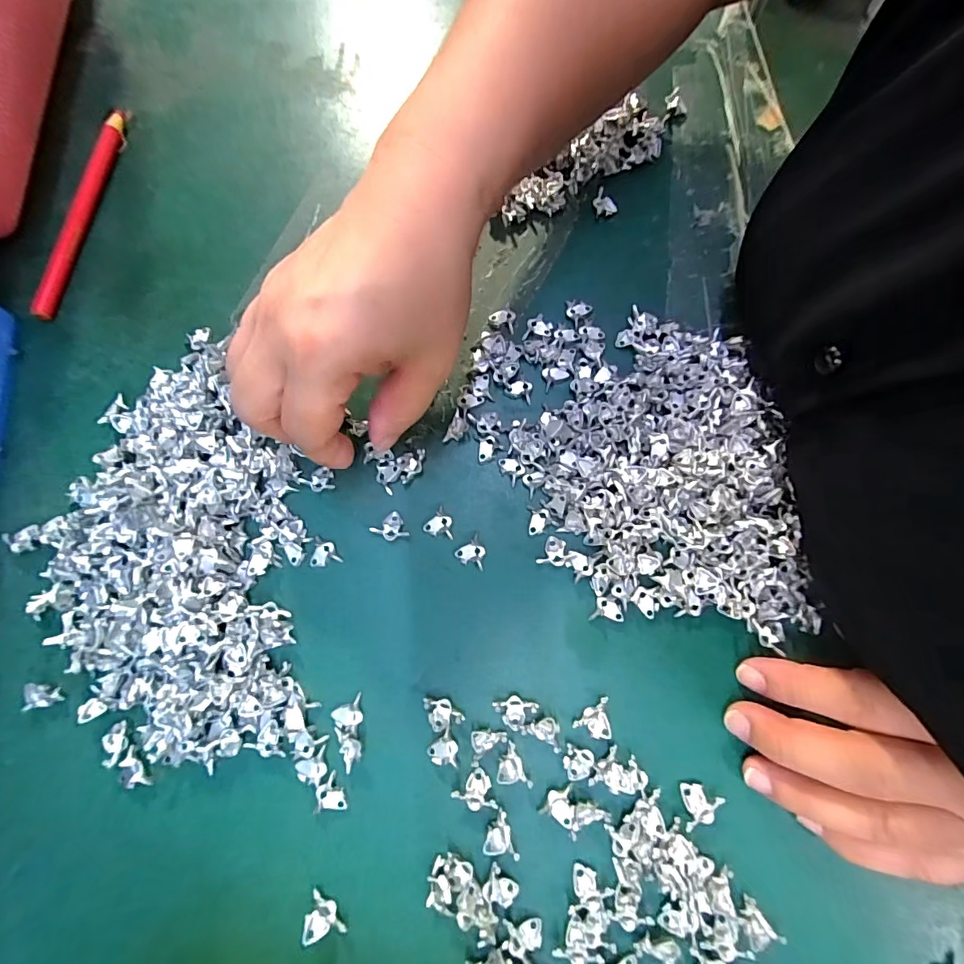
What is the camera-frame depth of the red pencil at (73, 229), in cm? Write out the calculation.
Edges: (122, 110), (39, 319)
Actual size across the line of sight ≈ 12.8 cm
Apparent size = √((122 − 39)² + (319 − 110)²) = 225 px
Focal length ≈ 470 px
Distance from the camera = focal length × actual size ÷ apparent size = 470 × 12.8 ÷ 225 = 26.7 cm
